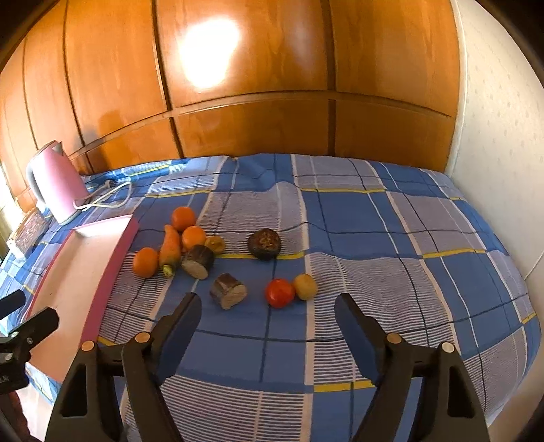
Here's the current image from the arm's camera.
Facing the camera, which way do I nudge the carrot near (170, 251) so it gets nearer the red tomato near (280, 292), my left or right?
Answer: left
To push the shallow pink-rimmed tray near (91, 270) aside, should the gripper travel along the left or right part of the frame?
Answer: left
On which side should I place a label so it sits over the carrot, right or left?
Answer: left
